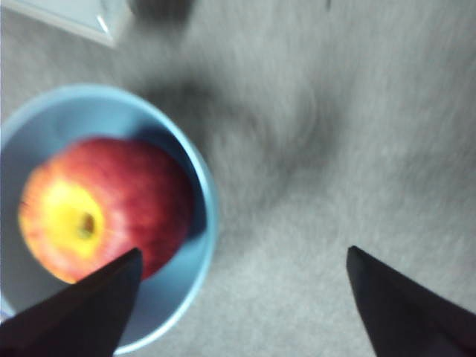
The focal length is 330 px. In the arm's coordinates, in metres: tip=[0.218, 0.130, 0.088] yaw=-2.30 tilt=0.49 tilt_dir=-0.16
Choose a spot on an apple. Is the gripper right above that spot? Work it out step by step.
Apple: pixel (109, 196)
Going straight down, the gripper lands at: (278, 235)
Gap right in the picture ≈ -0.055 m
Gap up in the picture ≈ 0.022 m
Picture right, in the arm's axes = (cos(yaw), sin(yaw)) = (cos(-2.30), sin(-2.30)) = (-0.666, -0.746)
Picture up, in the arm's axes = (-sin(yaw), cos(yaw)) = (0.746, -0.666)
Move = gap right · picture right + gap up · picture up = -0.055 · (-0.666, -0.746) + 0.022 · (0.746, -0.666) = (0.053, 0.026) m
New position = tip + move = (0.218, 0.130) + (0.053, 0.026) = (0.271, 0.156) m
Distance to move = √(0.053² + 0.026²) = 0.059 m
Lined up (within 0.02 m)? 0.059 ≥ 0.02, so no
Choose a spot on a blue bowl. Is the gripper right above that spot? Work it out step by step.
Blue bowl: pixel (71, 113)
Going straight down, the gripper lands at: (278, 235)
Gap right in the picture ≈ -0.094 m
Gap up in the picture ≈ 0.062 m
Picture right, in the arm's axes = (cos(yaw), sin(yaw)) = (cos(-2.30), sin(-2.30)) = (-0.666, -0.746)
Picture up, in the arm's axes = (-sin(yaw), cos(yaw)) = (0.746, -0.666)
Move = gap right · picture right + gap up · picture up = -0.094 · (-0.666, -0.746) + 0.062 · (0.746, -0.666) = (0.109, 0.029) m
New position = tip + move = (0.218, 0.130) + (0.109, 0.029) = (0.327, 0.159) m
Distance to move = √(0.109² + 0.029²) = 0.113 m
Lined up (within 0.02 m)? 0.113 ≥ 0.02, so no
